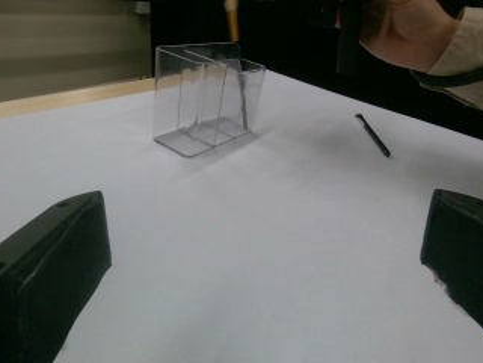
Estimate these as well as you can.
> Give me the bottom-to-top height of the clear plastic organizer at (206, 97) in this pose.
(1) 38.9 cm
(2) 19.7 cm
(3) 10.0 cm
3
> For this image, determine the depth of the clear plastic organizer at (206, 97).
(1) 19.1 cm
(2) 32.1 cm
2
